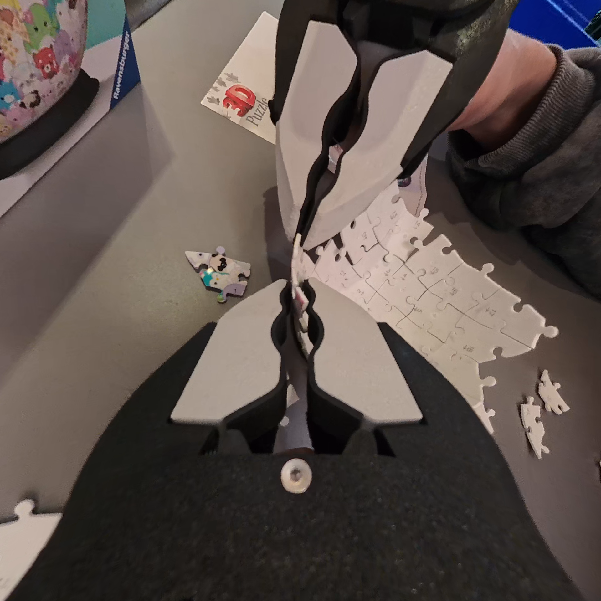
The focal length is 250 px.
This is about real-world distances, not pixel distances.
The distance separating the spot at (512,95) and the spot at (242,18) is roughly 24.0 cm.
In camera coordinates, the spot at (314,145) has a depth of 11.3 cm.
Seen from the camera, the spot at (478,421) lies at a depth of 6.2 cm.
The camera sees the spot at (138,18) at a depth of 19.4 cm.
